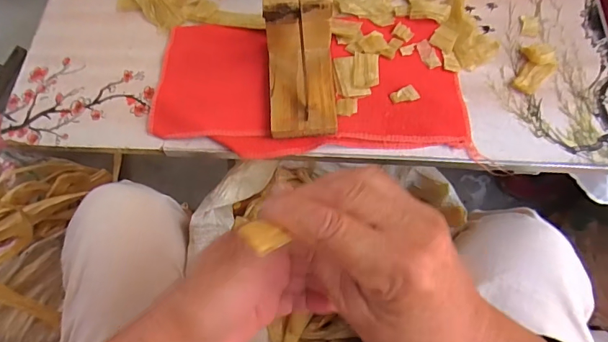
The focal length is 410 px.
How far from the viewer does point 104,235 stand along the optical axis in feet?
1.216

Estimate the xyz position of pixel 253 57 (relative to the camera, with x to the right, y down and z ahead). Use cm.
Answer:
(-5.1, -11.5, 41.3)

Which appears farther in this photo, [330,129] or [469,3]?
[469,3]

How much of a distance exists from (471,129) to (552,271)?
132 mm

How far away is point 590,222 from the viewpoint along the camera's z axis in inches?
27.97

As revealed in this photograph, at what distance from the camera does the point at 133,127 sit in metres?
0.400

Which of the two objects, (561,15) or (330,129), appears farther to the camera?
(561,15)

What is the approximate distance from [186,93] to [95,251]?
16.7cm

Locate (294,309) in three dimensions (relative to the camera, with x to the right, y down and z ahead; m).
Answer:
(-0.007, 0.099, 0.299)

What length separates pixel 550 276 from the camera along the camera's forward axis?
338mm

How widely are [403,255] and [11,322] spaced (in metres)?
0.697

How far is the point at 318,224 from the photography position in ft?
0.620

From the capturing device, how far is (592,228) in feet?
2.296

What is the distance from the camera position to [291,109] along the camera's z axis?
0.376m

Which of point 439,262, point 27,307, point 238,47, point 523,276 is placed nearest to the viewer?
point 439,262

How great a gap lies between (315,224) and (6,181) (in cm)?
76.8

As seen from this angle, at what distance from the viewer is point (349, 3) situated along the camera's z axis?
0.433 m

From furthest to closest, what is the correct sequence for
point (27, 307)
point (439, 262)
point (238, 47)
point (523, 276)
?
point (27, 307) → point (238, 47) → point (523, 276) → point (439, 262)

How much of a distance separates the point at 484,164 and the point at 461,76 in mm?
90

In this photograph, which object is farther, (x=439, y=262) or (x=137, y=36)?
(x=137, y=36)

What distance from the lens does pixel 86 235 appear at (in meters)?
0.366

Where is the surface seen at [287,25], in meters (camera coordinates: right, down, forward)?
(-0.015, -0.129, 0.363)

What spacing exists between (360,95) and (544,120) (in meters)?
0.167
